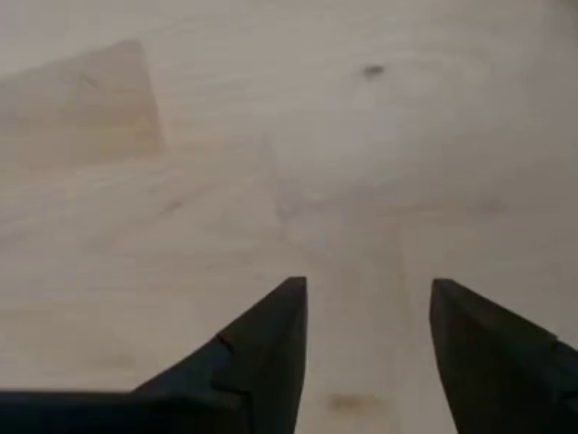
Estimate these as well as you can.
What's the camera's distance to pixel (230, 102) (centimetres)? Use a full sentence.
The estimated depth of pixel (230, 102) from the camera is 19.4 centimetres.
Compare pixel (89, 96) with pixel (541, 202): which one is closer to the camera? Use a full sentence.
Of pixel (89, 96) and pixel (541, 202), the camera is closer to pixel (541, 202).
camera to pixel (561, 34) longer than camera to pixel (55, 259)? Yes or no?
no
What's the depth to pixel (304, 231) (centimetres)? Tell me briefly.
Pixel (304, 231) is at a depth of 19.2 centimetres.
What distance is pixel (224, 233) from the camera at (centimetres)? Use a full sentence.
From the look of it, pixel (224, 233) is 20.3 centimetres from the camera.
